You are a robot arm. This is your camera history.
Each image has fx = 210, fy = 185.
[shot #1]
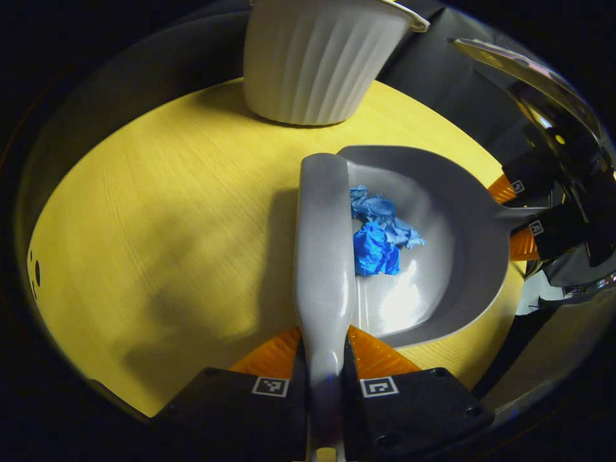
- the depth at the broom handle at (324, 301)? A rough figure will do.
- 9 cm
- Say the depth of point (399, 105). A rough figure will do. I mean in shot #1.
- 29 cm
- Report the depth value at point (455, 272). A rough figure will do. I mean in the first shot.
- 15 cm
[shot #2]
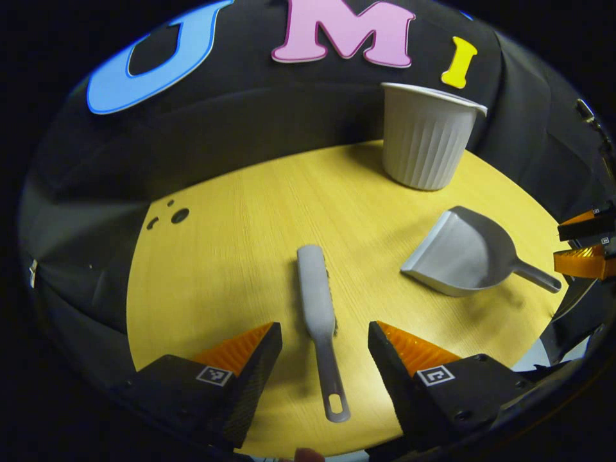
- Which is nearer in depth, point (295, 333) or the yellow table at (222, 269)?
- Point (295, 333)
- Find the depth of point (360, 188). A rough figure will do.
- 37 cm
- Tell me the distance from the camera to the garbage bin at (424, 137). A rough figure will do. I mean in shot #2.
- 26 cm
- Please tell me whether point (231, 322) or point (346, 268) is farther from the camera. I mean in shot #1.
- Point (231, 322)
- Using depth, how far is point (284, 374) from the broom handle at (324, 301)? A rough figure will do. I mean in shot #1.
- 5 cm
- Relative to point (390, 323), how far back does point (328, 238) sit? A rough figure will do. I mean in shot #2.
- 10 cm
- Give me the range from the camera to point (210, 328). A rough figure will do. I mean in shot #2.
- 21 cm
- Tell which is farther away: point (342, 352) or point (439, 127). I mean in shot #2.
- Point (439, 127)
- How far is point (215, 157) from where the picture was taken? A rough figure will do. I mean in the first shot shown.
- 20 cm
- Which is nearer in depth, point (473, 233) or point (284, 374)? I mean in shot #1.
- Point (284, 374)
